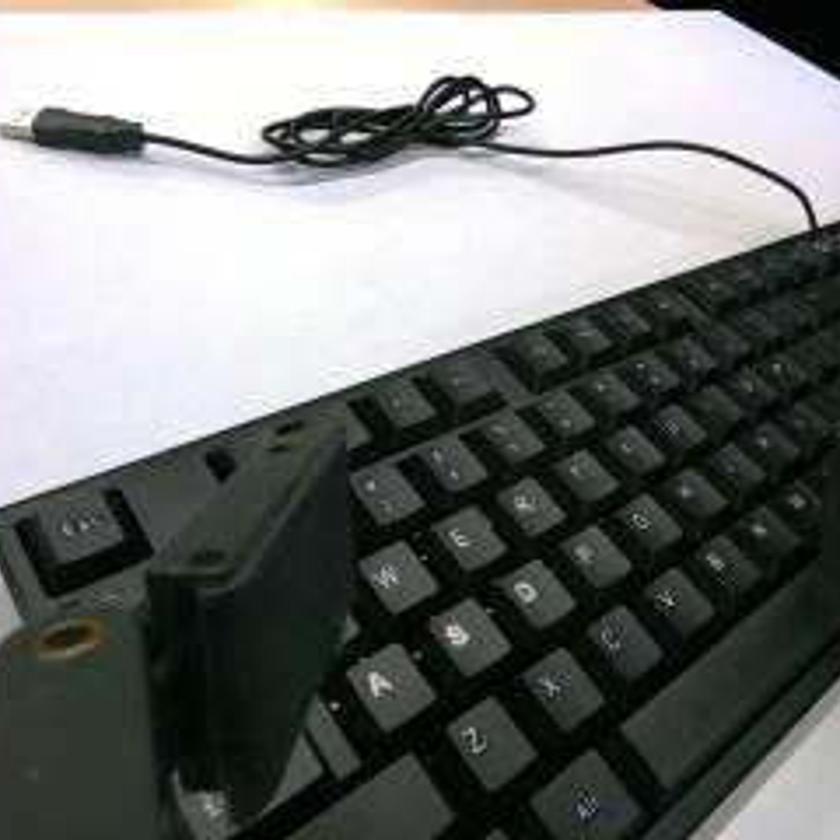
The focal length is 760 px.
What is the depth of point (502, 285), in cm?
27.9
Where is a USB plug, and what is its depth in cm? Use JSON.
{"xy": [50, 127], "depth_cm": 26.2}
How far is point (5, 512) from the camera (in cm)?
14.7
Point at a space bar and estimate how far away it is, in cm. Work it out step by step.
Location: (680, 729)
Edge pixels: (700, 659), (756, 717)
Size in the image = sqrt((756 - 700)^2 + (717 - 659)^2) = 81 px
Actual size ≈ 1.6 cm
Depth = focal length * actual size / size in the image = 760 * 1.6 / 81 = 15.0 cm
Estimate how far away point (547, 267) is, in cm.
29.5
